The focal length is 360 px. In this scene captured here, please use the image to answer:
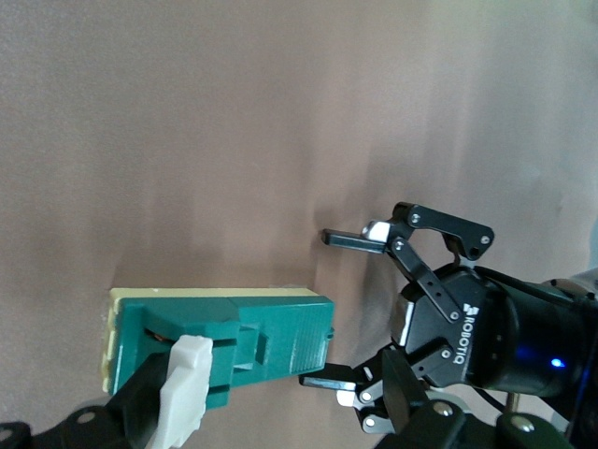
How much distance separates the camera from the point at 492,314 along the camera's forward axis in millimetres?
228

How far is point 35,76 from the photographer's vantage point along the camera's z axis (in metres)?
0.145

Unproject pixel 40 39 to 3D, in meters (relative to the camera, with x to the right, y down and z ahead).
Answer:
(-0.105, -0.075, 0.144)

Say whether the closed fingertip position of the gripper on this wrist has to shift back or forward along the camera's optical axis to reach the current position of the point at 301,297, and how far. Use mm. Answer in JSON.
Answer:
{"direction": "forward", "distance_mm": 53}

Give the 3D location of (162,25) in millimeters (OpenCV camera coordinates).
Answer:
(-66, -94, 169)

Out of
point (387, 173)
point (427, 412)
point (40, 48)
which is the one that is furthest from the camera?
point (387, 173)

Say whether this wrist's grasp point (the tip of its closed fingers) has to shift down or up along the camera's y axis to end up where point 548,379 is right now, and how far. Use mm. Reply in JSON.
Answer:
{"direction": "down", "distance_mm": 31}

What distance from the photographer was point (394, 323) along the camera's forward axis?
245 millimetres

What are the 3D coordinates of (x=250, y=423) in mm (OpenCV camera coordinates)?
(-33, 129, 234)

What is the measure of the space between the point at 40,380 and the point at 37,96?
0.123 m

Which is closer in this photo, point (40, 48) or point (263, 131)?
point (40, 48)

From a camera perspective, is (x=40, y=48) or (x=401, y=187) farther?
(x=401, y=187)

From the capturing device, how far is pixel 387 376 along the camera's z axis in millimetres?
141

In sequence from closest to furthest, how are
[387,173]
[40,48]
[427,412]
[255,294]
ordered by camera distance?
[427,412]
[40,48]
[255,294]
[387,173]

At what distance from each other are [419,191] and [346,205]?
82mm

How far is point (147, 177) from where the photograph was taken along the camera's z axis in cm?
17.5

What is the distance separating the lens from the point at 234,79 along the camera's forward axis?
19.4 centimetres

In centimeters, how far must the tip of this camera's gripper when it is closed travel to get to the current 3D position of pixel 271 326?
2.9

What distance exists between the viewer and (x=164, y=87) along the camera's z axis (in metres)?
0.174

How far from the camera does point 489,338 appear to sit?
22.8 cm

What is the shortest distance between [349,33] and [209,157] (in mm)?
128

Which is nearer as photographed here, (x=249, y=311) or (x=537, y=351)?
(x=249, y=311)

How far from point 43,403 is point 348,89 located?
24.1 cm

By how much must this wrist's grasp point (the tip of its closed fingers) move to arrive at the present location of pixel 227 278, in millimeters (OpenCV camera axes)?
(-32, -30, 45)

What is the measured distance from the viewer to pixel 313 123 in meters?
0.229

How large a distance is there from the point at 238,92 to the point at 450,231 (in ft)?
0.489

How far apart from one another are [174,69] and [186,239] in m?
0.085
